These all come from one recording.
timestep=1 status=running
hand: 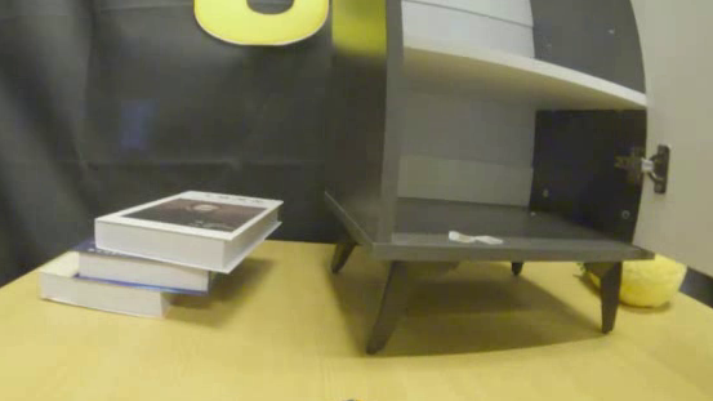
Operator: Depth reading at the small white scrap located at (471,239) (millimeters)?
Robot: 431 mm.
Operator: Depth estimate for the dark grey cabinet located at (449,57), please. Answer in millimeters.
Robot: Around 385 mm.
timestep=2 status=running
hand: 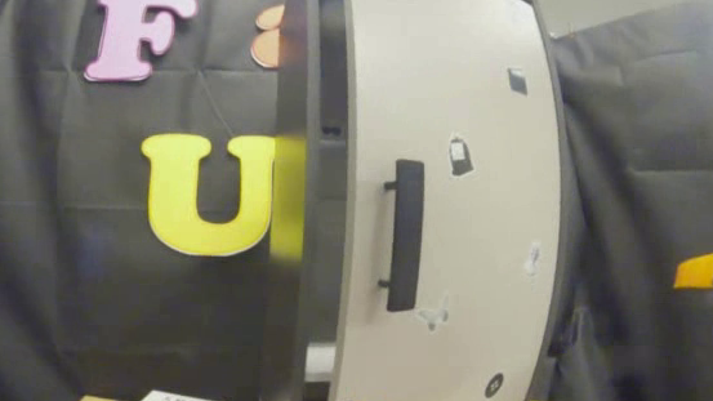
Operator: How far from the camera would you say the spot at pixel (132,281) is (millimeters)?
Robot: Around 830 mm.
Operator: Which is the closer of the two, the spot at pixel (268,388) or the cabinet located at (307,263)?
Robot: That would be the cabinet located at (307,263).
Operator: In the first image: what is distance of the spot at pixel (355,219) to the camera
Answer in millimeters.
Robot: The camera is 467 mm from the spot at pixel (355,219).
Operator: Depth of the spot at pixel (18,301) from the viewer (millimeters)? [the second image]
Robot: It's 706 mm away.
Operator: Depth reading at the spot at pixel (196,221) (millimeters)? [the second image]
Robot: Approximately 895 mm.
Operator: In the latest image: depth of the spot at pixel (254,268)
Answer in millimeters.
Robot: Close to 929 mm.
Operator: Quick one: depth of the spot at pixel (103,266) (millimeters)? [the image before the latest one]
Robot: Looks like 408 mm.
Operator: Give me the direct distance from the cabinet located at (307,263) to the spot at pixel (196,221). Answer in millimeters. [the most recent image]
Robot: Roughly 540 mm.
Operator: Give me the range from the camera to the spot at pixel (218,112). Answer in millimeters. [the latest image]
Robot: Looks like 979 mm.
